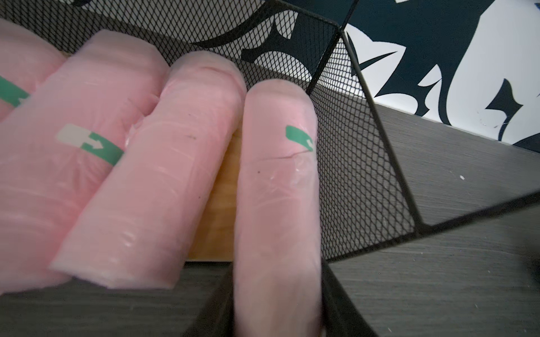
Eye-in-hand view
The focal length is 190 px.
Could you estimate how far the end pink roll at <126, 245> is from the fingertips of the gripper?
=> 2.6 inches
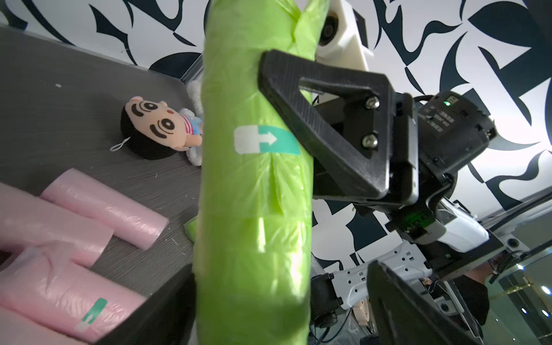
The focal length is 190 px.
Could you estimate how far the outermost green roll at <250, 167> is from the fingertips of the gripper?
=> 2.2 inches
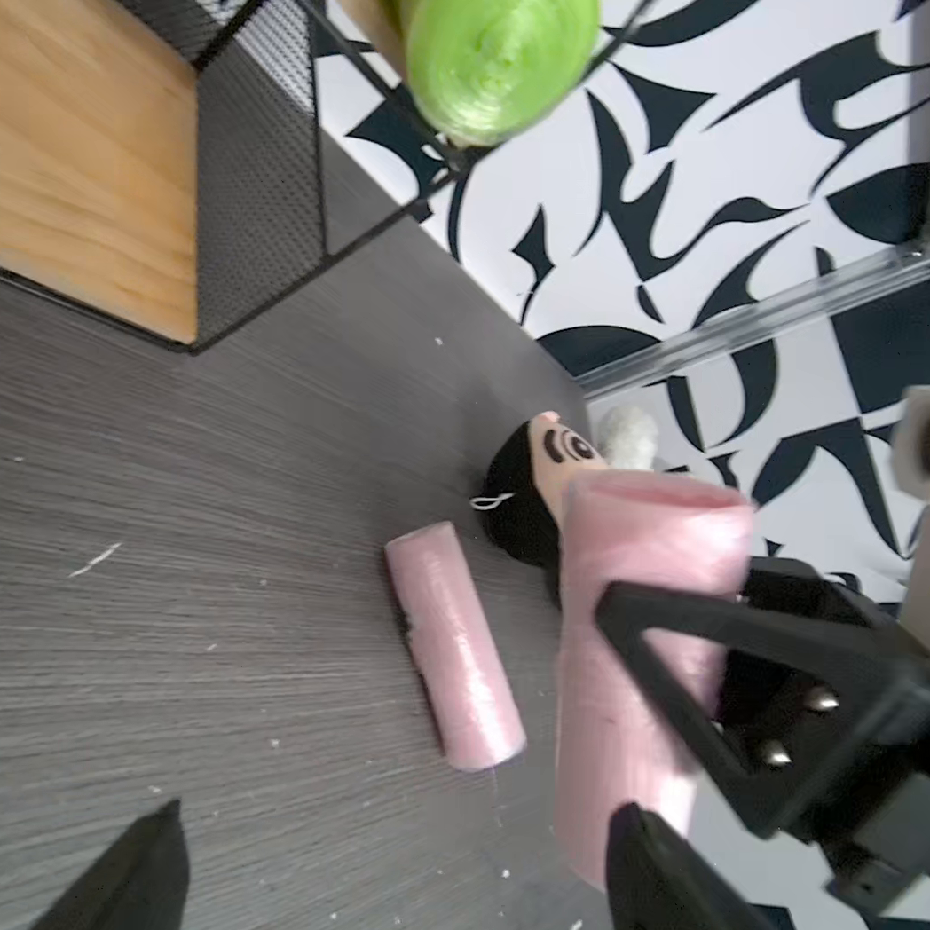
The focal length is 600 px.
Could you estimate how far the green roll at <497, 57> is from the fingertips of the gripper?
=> 6.5 inches
